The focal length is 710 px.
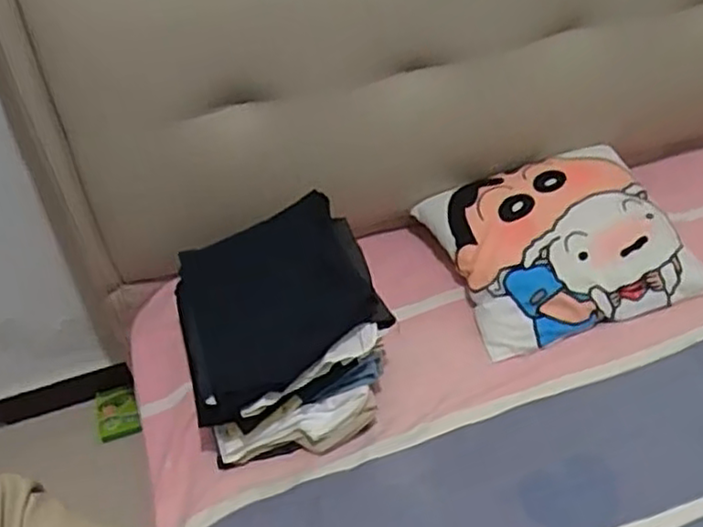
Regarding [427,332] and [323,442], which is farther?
[427,332]

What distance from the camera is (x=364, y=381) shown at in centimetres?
103.9

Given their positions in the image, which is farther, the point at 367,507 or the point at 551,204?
the point at 551,204

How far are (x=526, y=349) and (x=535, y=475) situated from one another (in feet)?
0.806

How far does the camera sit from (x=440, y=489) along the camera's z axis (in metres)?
0.977

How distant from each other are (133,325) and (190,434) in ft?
0.930

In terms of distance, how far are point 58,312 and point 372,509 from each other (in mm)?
896

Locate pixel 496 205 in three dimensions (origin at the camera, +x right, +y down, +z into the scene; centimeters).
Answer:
(25.7, -10.1, 125.8)

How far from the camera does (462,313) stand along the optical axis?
1.261m

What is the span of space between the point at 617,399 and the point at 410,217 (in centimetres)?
51.0

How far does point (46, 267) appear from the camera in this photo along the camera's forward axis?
1.431 m

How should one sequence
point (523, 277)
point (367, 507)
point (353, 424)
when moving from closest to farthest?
point (367, 507) → point (353, 424) → point (523, 277)

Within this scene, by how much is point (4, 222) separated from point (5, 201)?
0.058 meters

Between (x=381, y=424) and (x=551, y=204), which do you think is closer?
(x=381, y=424)

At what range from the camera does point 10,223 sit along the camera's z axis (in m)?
1.346

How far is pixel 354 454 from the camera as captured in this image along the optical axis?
103.7cm

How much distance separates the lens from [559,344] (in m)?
1.171

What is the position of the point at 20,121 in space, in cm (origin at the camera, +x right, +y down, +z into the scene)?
(-52.6, -22.5, 114.3)

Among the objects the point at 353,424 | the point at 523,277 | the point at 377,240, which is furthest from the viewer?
the point at 377,240

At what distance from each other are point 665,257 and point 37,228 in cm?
114.8

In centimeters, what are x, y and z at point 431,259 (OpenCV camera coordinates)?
(14.9, -0.7, 133.1)

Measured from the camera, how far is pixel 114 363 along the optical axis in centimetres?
161.9

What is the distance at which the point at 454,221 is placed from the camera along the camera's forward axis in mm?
1291
